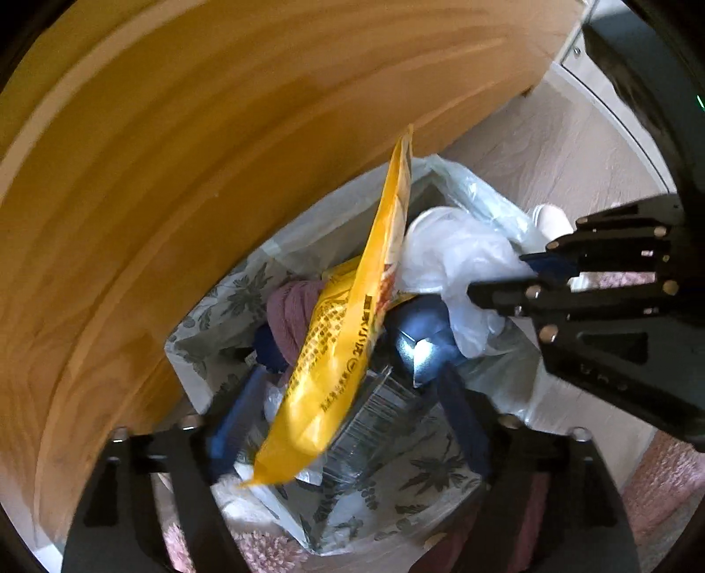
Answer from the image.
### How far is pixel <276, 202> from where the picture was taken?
166 mm

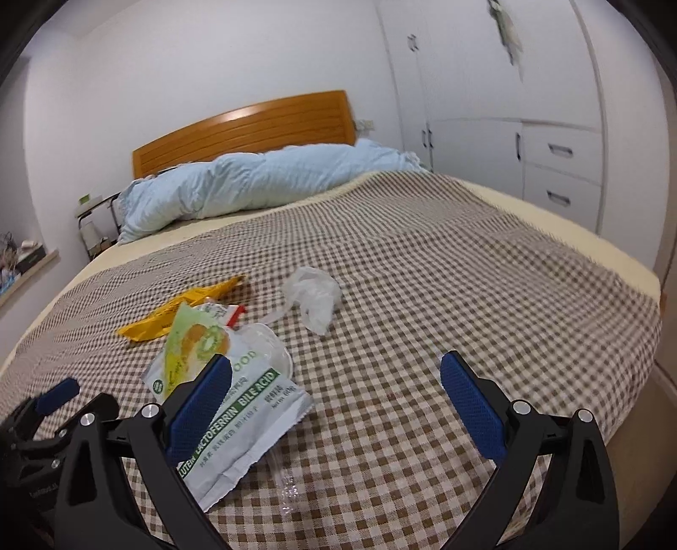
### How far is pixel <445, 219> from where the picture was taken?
497 mm

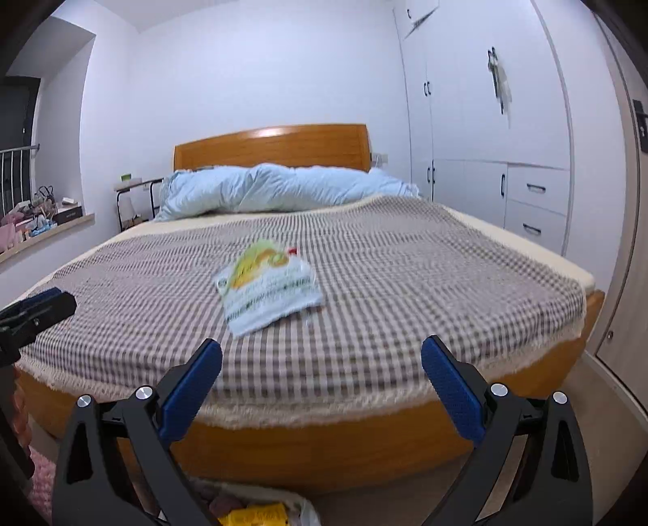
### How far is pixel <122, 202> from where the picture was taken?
1586 mm

